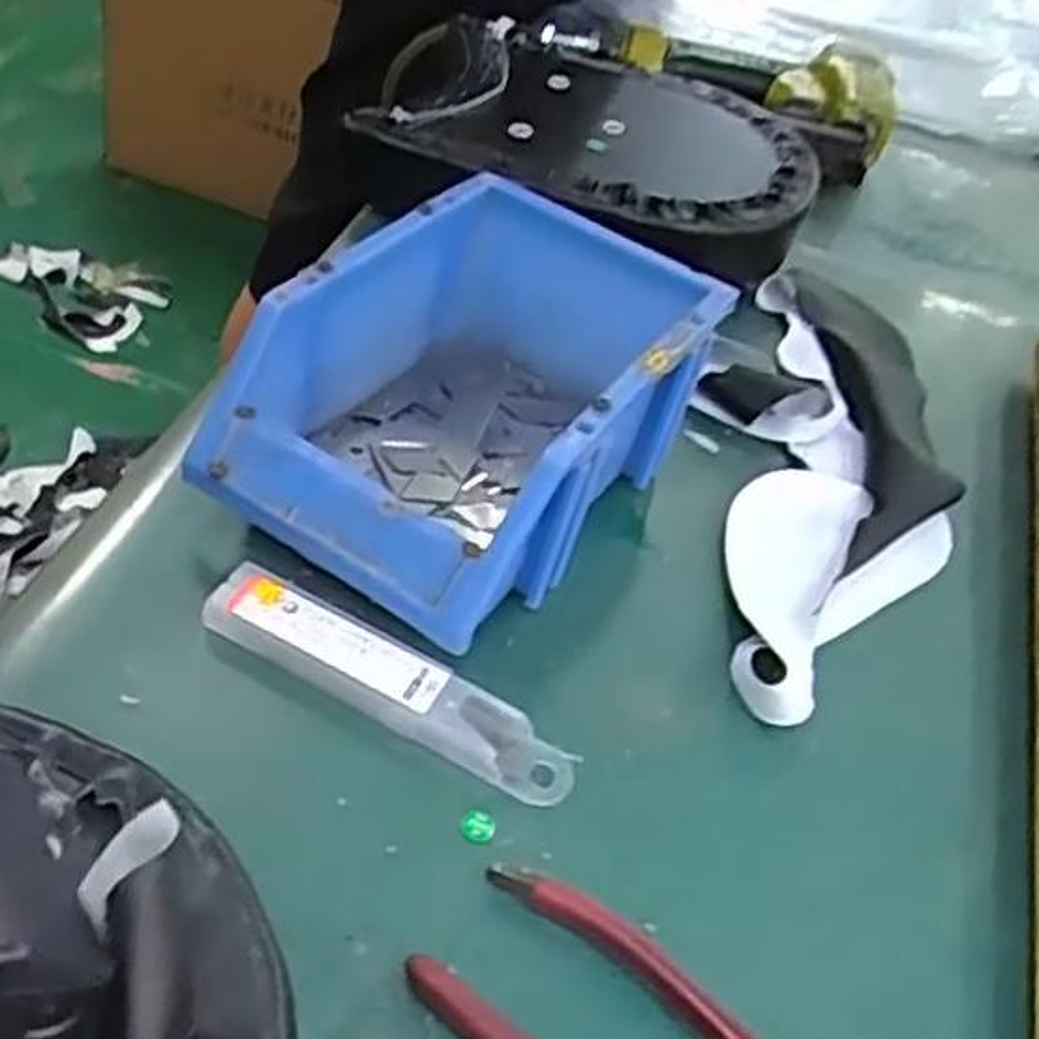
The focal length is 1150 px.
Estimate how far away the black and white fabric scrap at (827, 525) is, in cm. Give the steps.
Edges: (755, 292), (813, 712)
Physical size ≈ 17.6 cm
Size in pixels = √((813 - 755)² + (712 - 292)²) = 424 px
Depth = focal length · physical size / size in pixels = 1150 · 17.6 / 424 = 47.7 cm
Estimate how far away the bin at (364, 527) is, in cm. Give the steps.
Edges: (556, 202), (356, 593)
Physical size ≈ 16.0 cm
Size in pixels = √((556 - 356)² + (593 - 202)²) = 439 px
Depth = focal length · physical size / size in pixels = 1150 · 16.0 / 439 = 41.9 cm
